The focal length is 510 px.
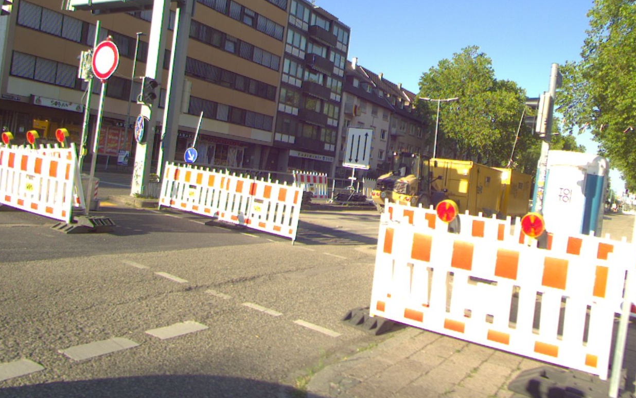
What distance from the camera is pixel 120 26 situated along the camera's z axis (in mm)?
34736

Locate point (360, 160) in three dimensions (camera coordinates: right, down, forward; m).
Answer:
(1.77, -1.52, 20.50)

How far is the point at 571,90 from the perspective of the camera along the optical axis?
1362 inches

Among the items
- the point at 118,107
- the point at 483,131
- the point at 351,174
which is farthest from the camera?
the point at 483,131

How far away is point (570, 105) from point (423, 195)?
21693mm

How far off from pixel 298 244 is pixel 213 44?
36.1 m

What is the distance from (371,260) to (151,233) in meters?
3.78

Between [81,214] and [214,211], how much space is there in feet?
8.34

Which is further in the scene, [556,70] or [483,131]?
[483,131]

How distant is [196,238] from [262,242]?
3.98ft

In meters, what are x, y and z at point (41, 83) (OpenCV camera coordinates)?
(-16.25, -6.62, 31.24)

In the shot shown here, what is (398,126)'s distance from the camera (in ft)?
238

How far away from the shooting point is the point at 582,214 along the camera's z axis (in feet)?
29.6

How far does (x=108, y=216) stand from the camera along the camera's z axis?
1020cm

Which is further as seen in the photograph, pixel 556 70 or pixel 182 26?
pixel 182 26

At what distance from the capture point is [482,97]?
67.7 m

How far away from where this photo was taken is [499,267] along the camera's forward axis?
4448mm

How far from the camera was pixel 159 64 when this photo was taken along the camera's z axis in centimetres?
1254

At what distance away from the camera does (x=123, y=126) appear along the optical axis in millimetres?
36271

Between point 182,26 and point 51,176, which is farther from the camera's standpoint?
point 182,26

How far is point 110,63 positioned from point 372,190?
1254 cm

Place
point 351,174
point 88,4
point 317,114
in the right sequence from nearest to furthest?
point 88,4, point 317,114, point 351,174

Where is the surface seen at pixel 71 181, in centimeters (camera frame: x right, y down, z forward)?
(-377, -28, 816)
